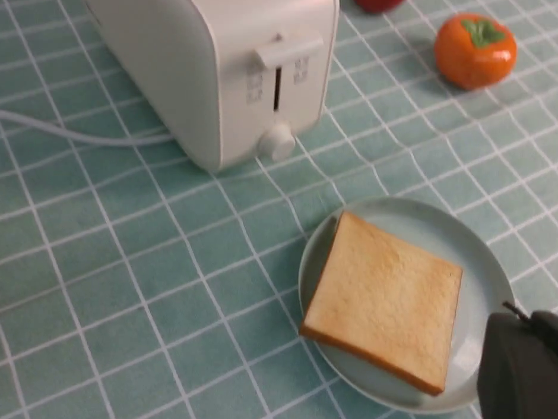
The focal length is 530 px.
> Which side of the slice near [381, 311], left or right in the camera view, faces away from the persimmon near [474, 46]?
Left
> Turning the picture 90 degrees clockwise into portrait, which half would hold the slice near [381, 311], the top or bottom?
Bottom
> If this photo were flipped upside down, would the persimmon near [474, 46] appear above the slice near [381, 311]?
No
